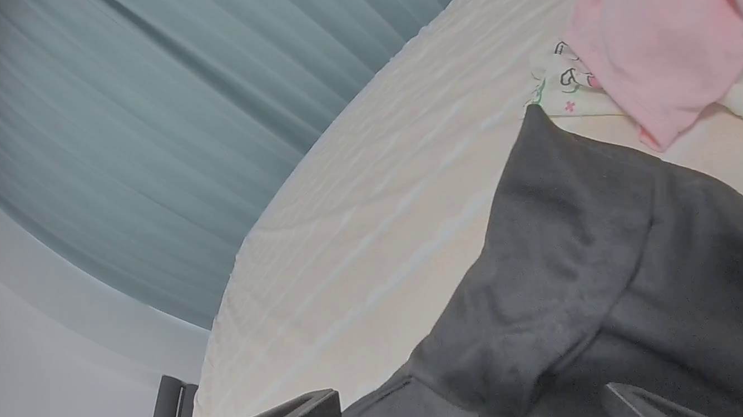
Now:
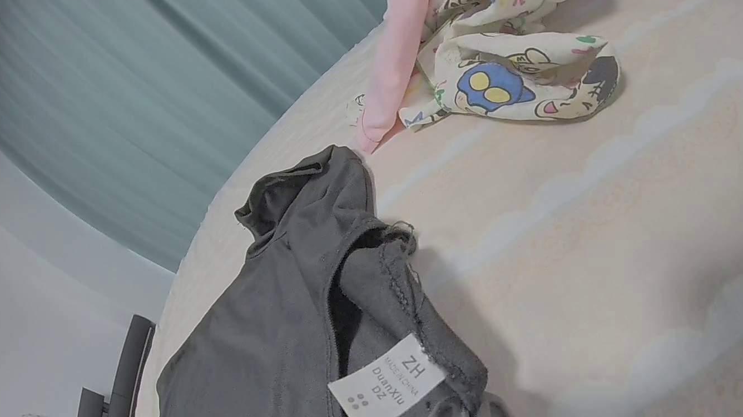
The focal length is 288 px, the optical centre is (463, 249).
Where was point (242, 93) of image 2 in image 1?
[262, 130]
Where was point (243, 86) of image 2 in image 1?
[263, 123]
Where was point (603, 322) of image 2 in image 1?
out of view
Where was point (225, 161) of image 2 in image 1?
[249, 206]
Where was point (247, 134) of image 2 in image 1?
[271, 175]
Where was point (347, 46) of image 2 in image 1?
[374, 70]
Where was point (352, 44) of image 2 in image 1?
[378, 67]
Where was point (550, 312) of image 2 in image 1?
out of view
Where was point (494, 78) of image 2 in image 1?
out of view
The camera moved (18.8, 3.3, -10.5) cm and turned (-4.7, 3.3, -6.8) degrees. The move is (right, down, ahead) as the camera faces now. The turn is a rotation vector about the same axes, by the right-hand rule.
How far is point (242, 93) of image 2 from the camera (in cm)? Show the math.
In image 1: (262, 130)
Lens distortion: too large to triangulate
Depth ≈ 110.0 cm
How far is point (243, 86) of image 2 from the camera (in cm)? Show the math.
In image 1: (263, 123)
Lens distortion: too large to triangulate
Depth ≈ 107.7 cm
